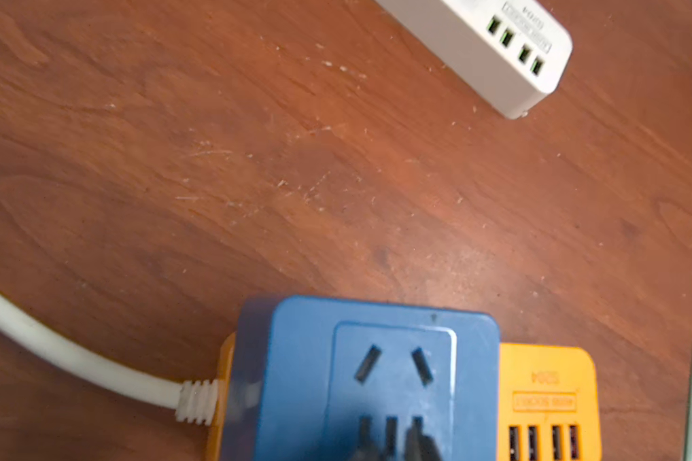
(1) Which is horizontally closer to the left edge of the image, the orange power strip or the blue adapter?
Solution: the blue adapter
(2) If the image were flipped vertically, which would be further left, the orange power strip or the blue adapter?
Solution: the blue adapter
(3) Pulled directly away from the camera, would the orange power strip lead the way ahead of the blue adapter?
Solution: yes
